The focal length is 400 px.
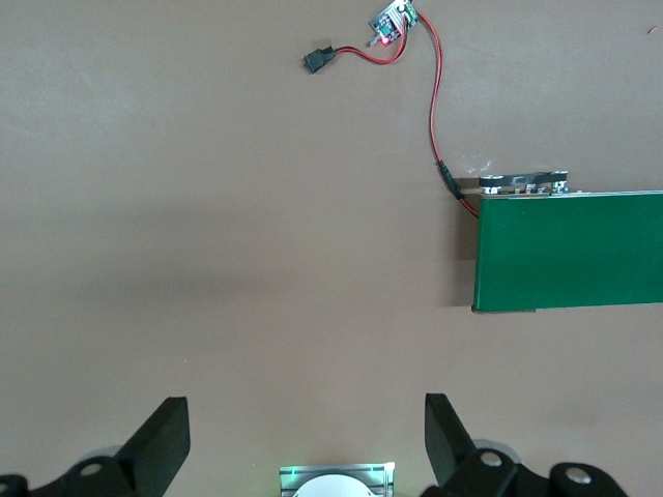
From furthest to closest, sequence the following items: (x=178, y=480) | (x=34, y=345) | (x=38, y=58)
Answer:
(x=178, y=480), (x=34, y=345), (x=38, y=58)

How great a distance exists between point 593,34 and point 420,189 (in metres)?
0.28

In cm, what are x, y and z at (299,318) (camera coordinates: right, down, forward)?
(-5.2, 9.7, 59.8)

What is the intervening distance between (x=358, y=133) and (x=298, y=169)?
0.09m

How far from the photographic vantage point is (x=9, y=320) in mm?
585

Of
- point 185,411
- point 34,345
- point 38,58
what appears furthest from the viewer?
point 34,345

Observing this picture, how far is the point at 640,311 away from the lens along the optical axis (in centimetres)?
60.9

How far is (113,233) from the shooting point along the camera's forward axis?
0.55 metres

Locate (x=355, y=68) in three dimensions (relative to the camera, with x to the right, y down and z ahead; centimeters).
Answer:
(2.6, -23.2, 50.3)

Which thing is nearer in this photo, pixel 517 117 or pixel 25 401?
pixel 517 117

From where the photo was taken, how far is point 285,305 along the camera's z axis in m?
0.59

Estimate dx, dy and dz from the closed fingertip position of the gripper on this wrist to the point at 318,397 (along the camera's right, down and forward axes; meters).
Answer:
(-0.016, 0.167, 0.474)

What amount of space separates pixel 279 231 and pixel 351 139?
0.16m

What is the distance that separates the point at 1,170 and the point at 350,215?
1.526ft

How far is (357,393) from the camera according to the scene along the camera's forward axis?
63.8 centimetres

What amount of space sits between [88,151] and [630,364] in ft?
2.83

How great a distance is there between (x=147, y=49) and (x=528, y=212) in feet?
1.67

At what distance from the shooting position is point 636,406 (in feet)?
2.16

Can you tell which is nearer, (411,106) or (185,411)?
(185,411)

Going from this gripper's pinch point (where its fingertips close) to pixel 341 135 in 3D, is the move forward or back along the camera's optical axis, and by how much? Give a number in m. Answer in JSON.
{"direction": "forward", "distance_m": 0.360}

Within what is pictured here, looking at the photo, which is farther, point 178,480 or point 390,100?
point 178,480

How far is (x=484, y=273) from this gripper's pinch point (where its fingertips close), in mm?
405

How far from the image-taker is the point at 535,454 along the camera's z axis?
68.1cm

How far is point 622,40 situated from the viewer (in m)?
0.50

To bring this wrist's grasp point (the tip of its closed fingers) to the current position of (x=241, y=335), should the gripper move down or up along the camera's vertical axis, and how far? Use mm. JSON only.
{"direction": "down", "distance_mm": 63}

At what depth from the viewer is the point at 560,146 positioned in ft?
1.76

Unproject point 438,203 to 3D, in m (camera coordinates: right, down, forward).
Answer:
(0.143, -0.068, 0.554)
